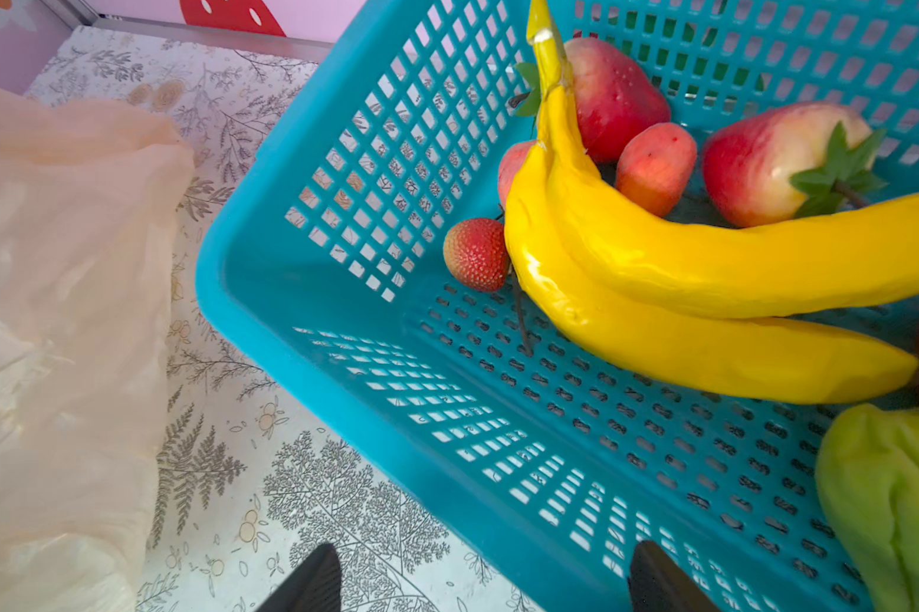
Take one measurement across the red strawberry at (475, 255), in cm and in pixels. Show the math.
Actual size ≈ 3.6 cm
Edge pixels: (469, 220), (482, 291)
Apparent size = √((482 − 469)² + (291 − 220)²) = 72 px
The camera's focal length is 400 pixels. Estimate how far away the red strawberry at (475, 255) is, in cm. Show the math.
Depth = focal length × actual size ÷ apparent size = 400 × 3.6 ÷ 72 = 20.0 cm
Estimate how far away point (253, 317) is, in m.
0.133
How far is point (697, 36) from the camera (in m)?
0.197
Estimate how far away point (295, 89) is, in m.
0.352
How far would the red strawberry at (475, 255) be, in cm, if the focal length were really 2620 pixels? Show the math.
Depth = focal length × actual size ÷ apparent size = 2620 × 3.6 ÷ 72 = 131.0 cm
